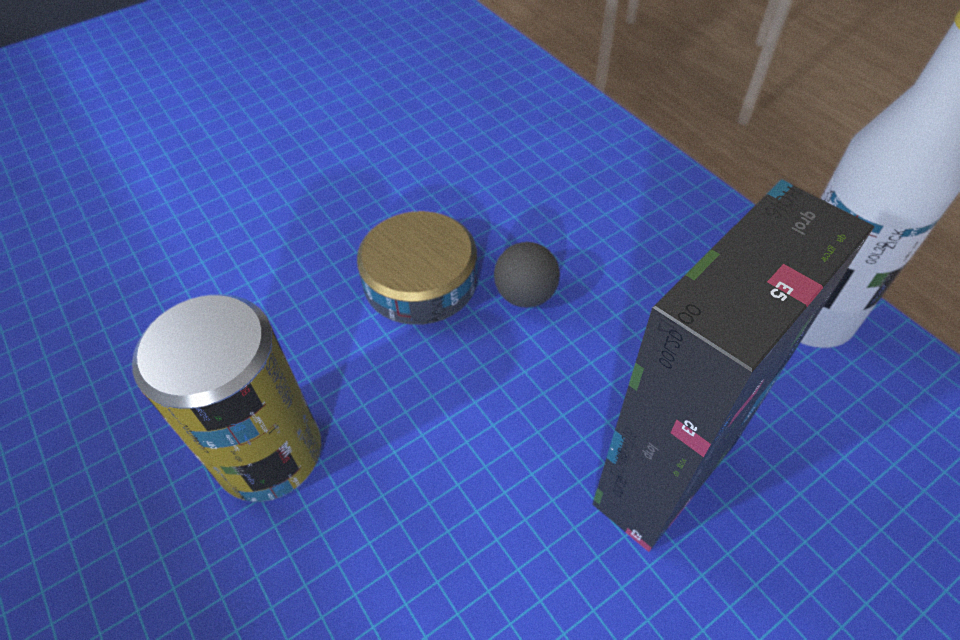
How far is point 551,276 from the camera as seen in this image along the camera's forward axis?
0.454 metres

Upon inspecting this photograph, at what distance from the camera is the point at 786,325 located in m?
0.234

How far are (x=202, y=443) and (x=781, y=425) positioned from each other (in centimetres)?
34.0

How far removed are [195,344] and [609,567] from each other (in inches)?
9.80

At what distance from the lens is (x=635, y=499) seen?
348mm

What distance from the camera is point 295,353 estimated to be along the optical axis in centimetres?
46.3

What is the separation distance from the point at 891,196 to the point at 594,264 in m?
0.202

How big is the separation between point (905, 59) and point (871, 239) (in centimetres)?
191.6

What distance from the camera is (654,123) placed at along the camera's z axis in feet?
5.688

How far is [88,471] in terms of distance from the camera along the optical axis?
1.359ft

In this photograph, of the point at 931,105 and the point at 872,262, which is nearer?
the point at 931,105

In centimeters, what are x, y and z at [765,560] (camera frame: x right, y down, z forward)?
(15.9, 13.4, 37.4)

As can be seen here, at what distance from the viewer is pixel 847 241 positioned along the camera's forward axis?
257mm

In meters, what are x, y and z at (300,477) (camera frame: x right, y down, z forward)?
(-0.106, 0.093, 0.397)

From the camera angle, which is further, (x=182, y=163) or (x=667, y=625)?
(x=182, y=163)

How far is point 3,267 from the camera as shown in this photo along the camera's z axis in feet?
1.695

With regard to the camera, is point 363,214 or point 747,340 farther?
point 363,214
